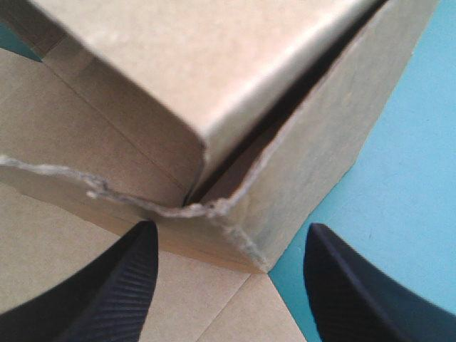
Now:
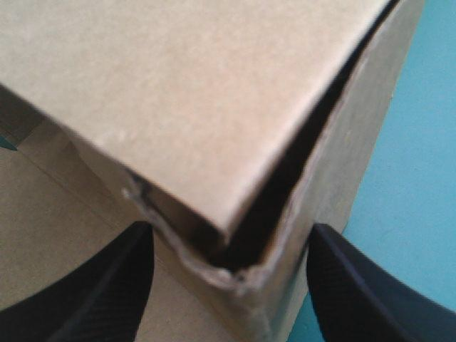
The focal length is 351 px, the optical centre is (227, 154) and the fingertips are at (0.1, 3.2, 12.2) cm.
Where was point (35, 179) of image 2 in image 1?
[60, 92]
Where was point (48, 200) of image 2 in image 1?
[72, 113]
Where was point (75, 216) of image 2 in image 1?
[98, 131]
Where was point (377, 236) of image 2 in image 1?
[380, 179]
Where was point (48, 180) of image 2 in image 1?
[72, 94]
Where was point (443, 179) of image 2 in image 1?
[454, 132]
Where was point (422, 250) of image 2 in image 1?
[421, 195]
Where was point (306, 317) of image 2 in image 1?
[301, 240]
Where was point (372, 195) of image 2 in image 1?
[382, 141]
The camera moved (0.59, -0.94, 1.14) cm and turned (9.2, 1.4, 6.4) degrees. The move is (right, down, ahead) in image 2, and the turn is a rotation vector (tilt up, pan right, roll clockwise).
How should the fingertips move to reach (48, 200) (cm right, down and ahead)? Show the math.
Same point in image 1: (72, 113)
Lens distortion: small
Without the rotation = (72, 113) rotated by (-9.2, -1.4, -6.4) degrees = (61, 187)
Shift in x = 61 − 48 = 13 px
Pixels from centre = 61 − 227 = -166 px
Depth = (focal length × move right − pixels from centre × move ahead) / shift = (351 × 0.59 − (-166) × 1.14) / 13 = (207.09 − (-189.24)) / 13 = 396.33 / 13 = 30.5 cm
Right of the camera ≈ -15.3 cm
Down from the camera ≈ 4.0 cm
From the fingertips = (right, down, depth) − fingertips = (-15.3, 4.0, 30.5) − (0.1, 3.2, 12.2) = (-15.4, 0.8, 18.3) cm
Between the fingers? no
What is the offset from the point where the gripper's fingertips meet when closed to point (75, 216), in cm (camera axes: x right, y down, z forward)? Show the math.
Same point in image 1: (98, 131)
Lens distortion: small, but the shift is too small to rely on once the turn is undone
Estimated depth ≈ 28.7 cm
Right of the camera = (x − centre x) × depth / focal length = (75 − 227) × 28.7 / 351 = -12.4 cm
Down from the camera = (y − centre y) × depth / focal length = (216 − 154) × 28.7 / 351 = 5.1 cm
From the fingertips = (right, down, depth) − fingertips = (-12.4, 5.1, 28.7) − (0.1, 3.2, 12.2) = (-12.5, 1.9, 16.5) cm
Between the fingers? no
